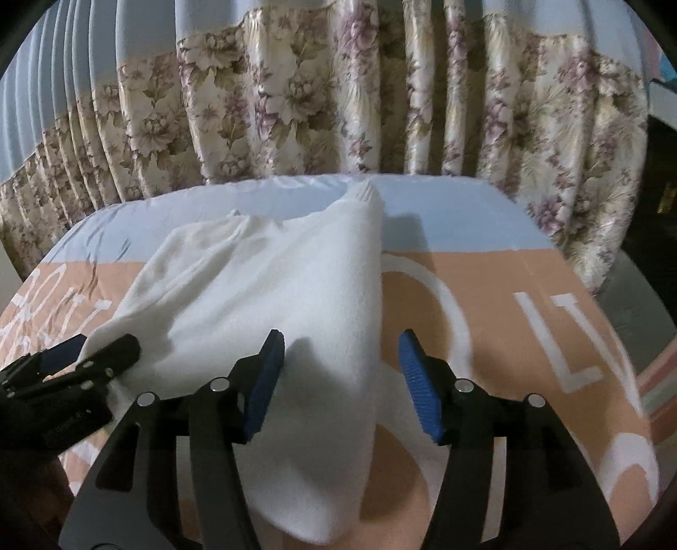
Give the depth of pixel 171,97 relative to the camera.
53.4 centimeters.
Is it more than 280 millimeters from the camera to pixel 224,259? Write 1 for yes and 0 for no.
0
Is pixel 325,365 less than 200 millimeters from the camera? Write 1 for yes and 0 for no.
1
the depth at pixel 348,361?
11.6 centimeters.
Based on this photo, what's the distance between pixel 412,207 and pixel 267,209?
20.4 centimeters.
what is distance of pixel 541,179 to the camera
47.5 centimeters.
